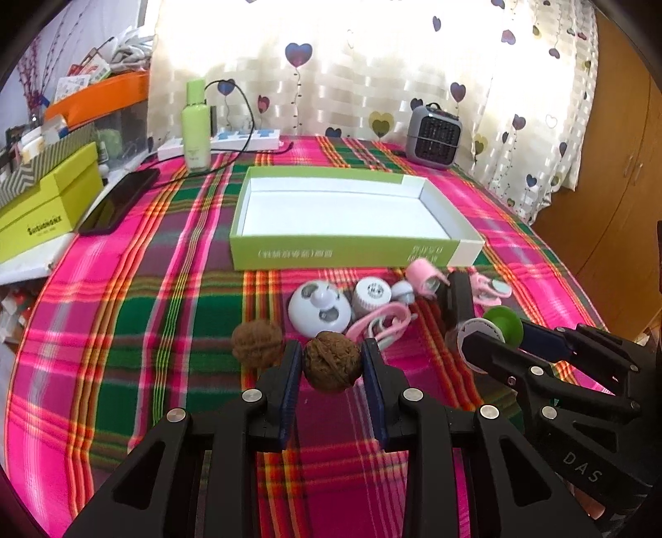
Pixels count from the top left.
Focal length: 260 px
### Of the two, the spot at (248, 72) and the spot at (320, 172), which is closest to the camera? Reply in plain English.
The spot at (320, 172) sits closer.

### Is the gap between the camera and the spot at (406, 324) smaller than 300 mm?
Yes

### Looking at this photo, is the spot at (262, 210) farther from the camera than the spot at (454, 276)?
Yes

